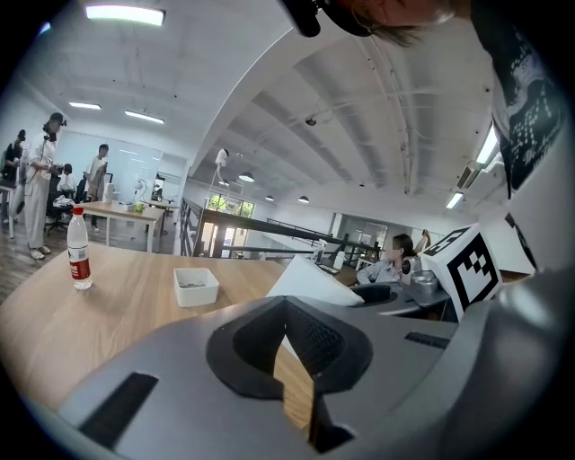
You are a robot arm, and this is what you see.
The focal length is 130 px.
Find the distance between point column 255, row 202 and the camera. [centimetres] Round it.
591 cm
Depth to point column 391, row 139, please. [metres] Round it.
2.32 m
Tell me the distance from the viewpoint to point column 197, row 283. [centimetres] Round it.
42 cm
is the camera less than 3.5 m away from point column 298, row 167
no
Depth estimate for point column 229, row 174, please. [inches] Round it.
223 in
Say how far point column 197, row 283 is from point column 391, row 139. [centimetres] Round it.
406 cm
